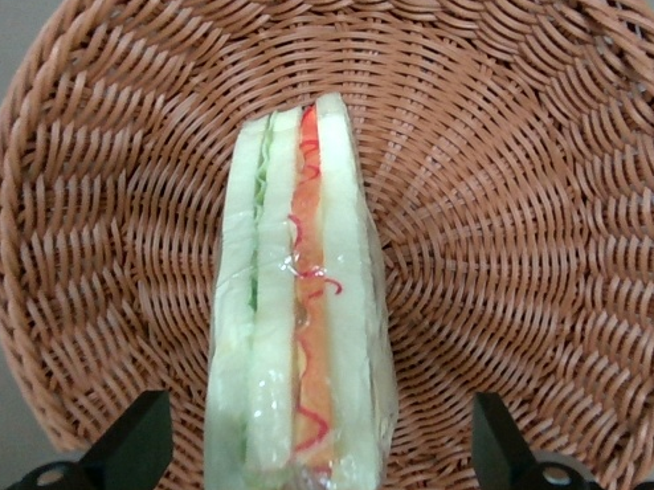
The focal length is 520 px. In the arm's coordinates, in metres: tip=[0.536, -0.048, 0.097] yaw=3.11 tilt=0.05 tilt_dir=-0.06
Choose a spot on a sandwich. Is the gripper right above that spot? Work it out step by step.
Sandwich: at (298, 335)
Going straight down, the gripper lands at: (325, 400)
Offset right in the image ~ -0.007 m
Offset up in the image ~ 0.025 m
Image right, in the arm's axes = (cos(yaw), sin(yaw)) = (cos(3.11), sin(3.11)) = (-1.000, 0.032)
Image up, in the arm's axes = (-sin(yaw), cos(yaw)) = (-0.032, -1.000)
Move = offset right * image right + offset up * image up = -0.007 * (-1.000, 0.032) + 0.025 * (-0.032, -1.000) = (0.006, -0.025) m
New position = tip + move = (0.536, -0.048) + (0.006, -0.025) = (0.542, -0.073) m
Distance to move = sqrt(0.006**2 + (-0.025)**2) = 0.026 m
Lined up (within 0.02 m)? 0.026 >= 0.02, so no
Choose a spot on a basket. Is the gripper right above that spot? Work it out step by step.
Basket: at (560, 188)
Going straight down, the gripper lands at: (325, 400)
Offset right in the image ~ 0.097 m
Offset up in the image ~ 0.061 m
Image right, in the arm's axes = (cos(yaw), sin(yaw)) = (cos(3.11), sin(3.11)) = (-1.000, 0.032)
Image up, in the arm's axes = (-sin(yaw), cos(yaw)) = (-0.032, -1.000)
Move = offset right * image right + offset up * image up = 0.097 * (-1.000, 0.032) + 0.061 * (-0.032, -1.000) = (-0.099, -0.058) m
New position = tip + move = (0.536, -0.048) + (-0.099, -0.058) = (0.437, -0.106) m
Distance to move = sqrt((-0.099)**2 + (-0.058)**2) = 0.115 m
Lined up (within 0.02 m)? 0.115 >= 0.02, so no
